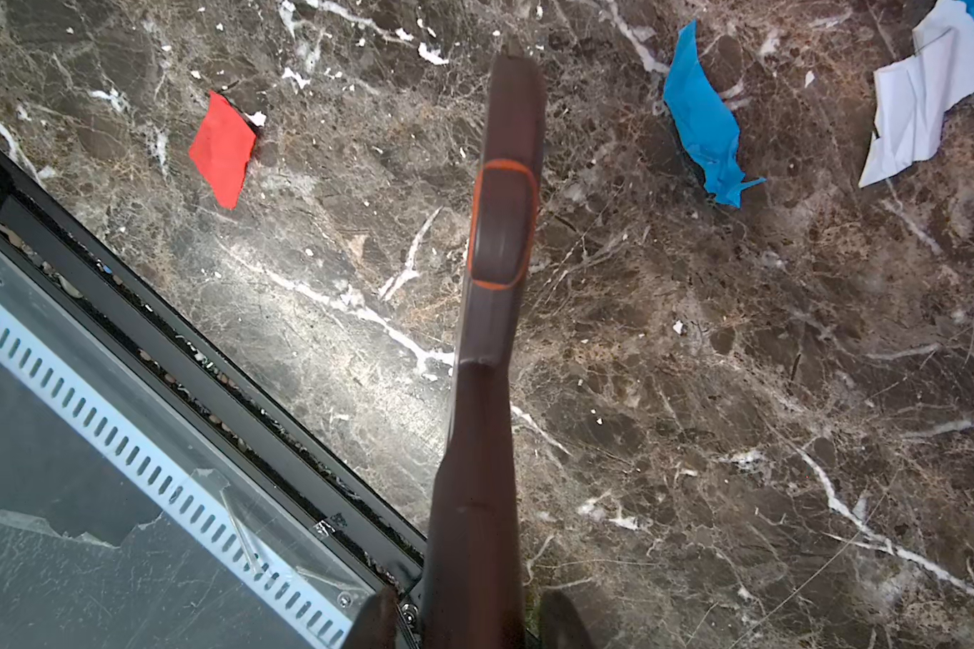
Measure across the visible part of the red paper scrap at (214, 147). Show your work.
Physical span ≈ 4.3 cm
Edge pixels: (194, 140), (249, 160)
Span in pixels = √((249 - 194)² + (160 - 140)²) = 59 px
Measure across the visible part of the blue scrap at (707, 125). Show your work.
Physical span ≈ 9.1 cm
Edge pixels: (675, 52), (740, 198)
Span in pixels = √((740 - 675)² + (198 - 52)²) = 160 px
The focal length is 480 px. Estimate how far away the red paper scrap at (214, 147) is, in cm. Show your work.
Depth = focal length × physical span / span in pixels = 480 × 4.3 / 59 = 35.0 cm
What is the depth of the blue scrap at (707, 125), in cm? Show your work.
Depth = focal length × physical span / span in pixels = 480 × 9.1 / 160 = 27.3 cm
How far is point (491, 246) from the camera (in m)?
0.124
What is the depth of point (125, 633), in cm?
40.3
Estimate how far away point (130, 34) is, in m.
0.334
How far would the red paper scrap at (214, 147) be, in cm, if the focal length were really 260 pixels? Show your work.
Depth = focal length × physical span / span in pixels = 260 × 4.3 / 59 = 18.9 cm
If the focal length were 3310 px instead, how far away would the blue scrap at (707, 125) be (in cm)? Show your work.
Depth = focal length × physical span / span in pixels = 3310 × 9.1 / 160 = 188.3 cm
